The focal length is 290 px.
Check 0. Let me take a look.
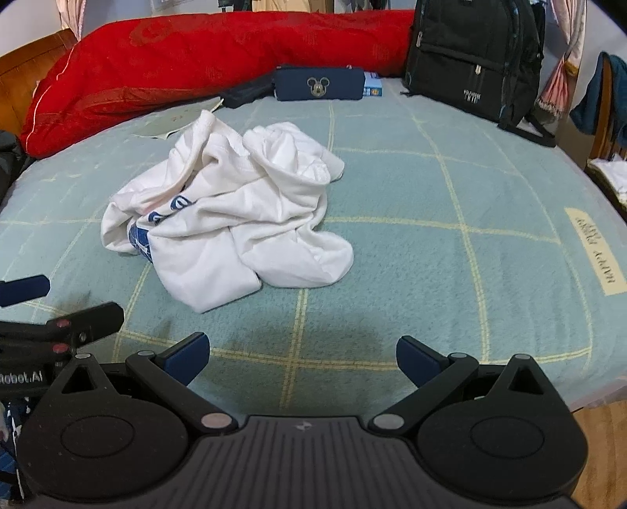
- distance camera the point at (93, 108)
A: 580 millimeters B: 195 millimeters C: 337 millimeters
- A
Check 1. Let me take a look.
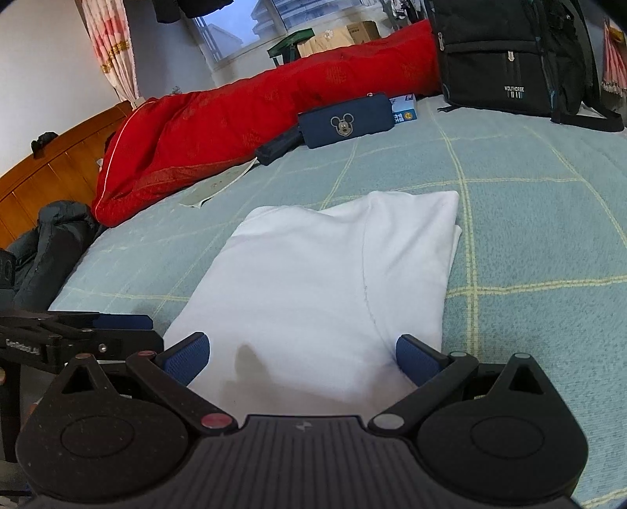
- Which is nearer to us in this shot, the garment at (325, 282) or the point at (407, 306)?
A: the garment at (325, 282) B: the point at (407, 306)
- B
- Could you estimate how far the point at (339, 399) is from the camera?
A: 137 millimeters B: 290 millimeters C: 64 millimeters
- A
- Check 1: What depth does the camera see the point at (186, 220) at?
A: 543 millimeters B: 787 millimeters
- A
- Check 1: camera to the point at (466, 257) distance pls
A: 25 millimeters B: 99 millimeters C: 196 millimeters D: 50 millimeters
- C
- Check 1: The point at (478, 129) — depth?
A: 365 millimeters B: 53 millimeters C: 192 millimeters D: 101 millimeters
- A
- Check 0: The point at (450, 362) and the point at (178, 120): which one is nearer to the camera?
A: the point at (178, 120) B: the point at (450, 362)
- B
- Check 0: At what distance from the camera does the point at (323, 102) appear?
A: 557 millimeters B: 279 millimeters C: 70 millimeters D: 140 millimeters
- A
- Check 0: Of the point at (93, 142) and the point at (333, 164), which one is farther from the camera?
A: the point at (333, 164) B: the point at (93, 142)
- B
